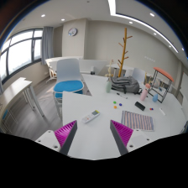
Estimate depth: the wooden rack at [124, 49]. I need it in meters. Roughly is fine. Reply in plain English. Depth: 1.1m.
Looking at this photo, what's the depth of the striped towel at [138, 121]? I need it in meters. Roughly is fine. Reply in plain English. Depth: 0.5m.
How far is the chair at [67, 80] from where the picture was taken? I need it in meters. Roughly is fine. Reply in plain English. About 1.2m.
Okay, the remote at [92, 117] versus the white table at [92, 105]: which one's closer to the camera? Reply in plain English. The remote is closer.
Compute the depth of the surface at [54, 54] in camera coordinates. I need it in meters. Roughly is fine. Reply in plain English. About 2.8m.
